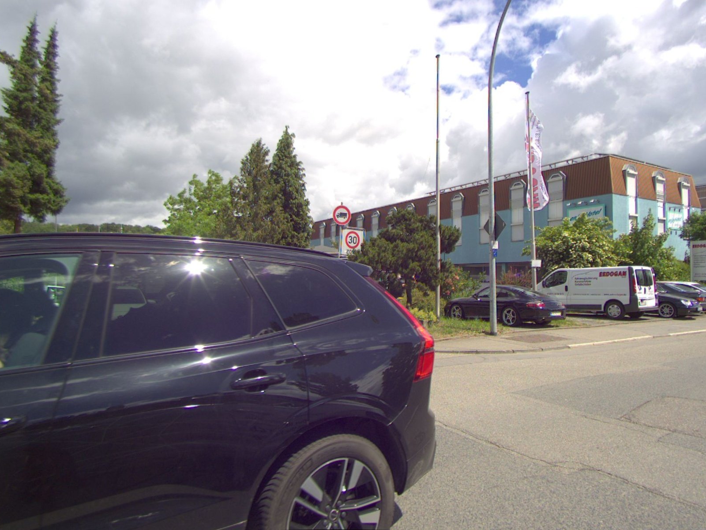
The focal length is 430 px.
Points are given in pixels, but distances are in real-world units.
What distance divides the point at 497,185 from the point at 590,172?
8.94m

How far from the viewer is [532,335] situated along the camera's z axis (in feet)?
38.0

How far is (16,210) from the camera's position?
17.1 metres

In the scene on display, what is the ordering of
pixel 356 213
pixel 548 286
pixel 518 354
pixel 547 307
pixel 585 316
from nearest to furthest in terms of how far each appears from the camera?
pixel 518 354
pixel 547 307
pixel 585 316
pixel 548 286
pixel 356 213

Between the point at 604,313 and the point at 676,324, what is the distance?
2.37m

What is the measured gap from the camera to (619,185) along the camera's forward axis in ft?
116

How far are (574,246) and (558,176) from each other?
47.7 feet

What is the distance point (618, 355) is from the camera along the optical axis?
8911 millimetres

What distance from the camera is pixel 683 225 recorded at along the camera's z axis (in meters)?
35.5

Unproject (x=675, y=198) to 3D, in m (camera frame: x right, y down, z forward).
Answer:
(29.22, -5.80, 40.52)

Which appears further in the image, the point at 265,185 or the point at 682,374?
the point at 265,185

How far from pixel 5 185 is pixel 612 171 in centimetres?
3887

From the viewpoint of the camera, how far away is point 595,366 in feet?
25.7

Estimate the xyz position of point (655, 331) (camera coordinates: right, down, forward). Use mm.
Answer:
(8778, 1864, 12927)

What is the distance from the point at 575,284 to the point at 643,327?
4.24 metres

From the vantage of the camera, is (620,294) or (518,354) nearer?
(518,354)

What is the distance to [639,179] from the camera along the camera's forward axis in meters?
37.2

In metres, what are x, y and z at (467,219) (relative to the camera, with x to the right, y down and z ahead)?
(11.80, -4.56, 45.71)

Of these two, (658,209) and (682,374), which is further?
(658,209)

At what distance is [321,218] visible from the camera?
239 feet

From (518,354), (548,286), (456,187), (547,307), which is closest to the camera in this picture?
(518,354)

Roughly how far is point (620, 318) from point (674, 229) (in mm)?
30953

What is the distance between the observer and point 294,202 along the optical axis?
30886 millimetres
